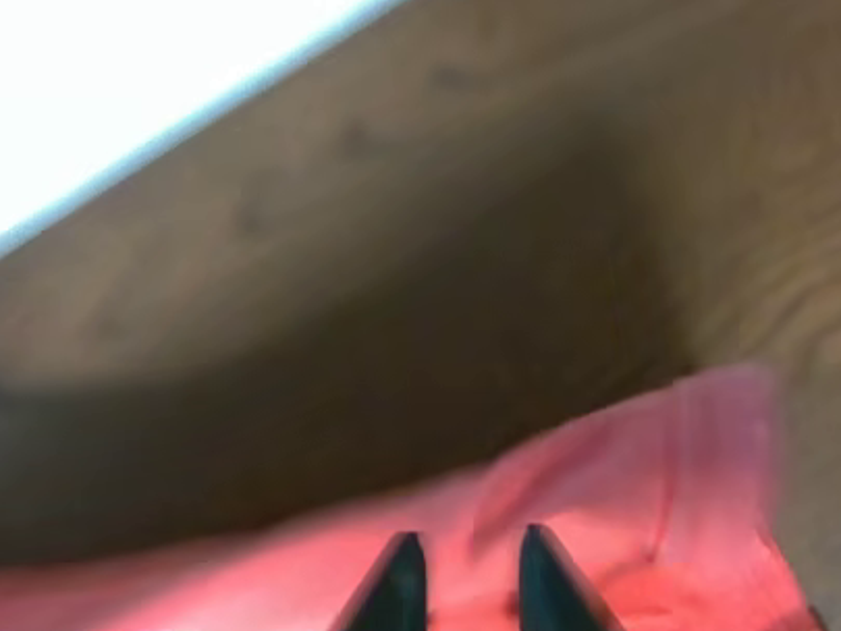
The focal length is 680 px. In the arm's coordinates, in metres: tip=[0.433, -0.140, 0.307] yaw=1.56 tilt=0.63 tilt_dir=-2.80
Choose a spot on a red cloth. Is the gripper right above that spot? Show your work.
Red cloth: pixel (646, 480)
Where the gripper would land: (598, 479)
Offset right in the picture ~ 0.027 m
Offset up in the picture ~ 0.000 m
Picture right, in the arm's axes = (cos(yaw), sin(yaw)) = (cos(1.56), sin(1.56)) = (0.011, 1.000)
Picture up, in the arm's axes = (-sin(yaw), cos(yaw)) = (-1.000, 0.011)
Move = offset right * picture right + offset up * picture up = 0.027 * (0.011, 1.000) + 0.000 * (-1.000, 0.011) = (0.000, 0.027) m
Goal = tip + move = (0.433, -0.140) + (0.000, 0.027) = (0.433, -0.113) m
Length of the move = sqrt(0.000**2 + 0.027**2) = 0.027 m
Lined up (within 0.02 m)? 0.027 >= 0.02, so no
